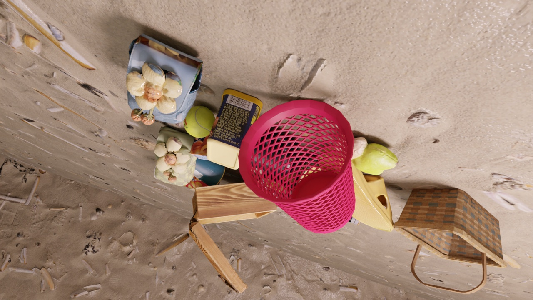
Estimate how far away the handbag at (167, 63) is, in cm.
64.0
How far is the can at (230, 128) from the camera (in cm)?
72.7
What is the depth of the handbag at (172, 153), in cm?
100.0
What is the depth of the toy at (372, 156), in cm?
70.7
